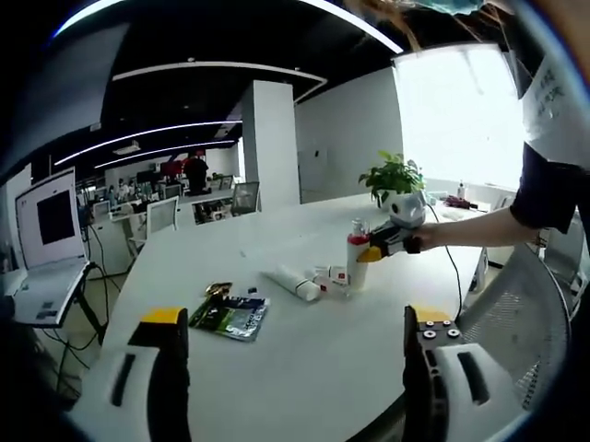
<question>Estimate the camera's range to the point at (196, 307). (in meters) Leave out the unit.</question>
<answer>0.36</answer>
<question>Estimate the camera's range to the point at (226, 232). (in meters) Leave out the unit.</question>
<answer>0.89</answer>
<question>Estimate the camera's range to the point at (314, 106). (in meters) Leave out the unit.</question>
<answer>3.57</answer>
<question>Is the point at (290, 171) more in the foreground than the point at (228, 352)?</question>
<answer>no</answer>
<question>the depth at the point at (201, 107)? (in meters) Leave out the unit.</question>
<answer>3.59</answer>
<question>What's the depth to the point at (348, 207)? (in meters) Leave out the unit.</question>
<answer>1.22</answer>
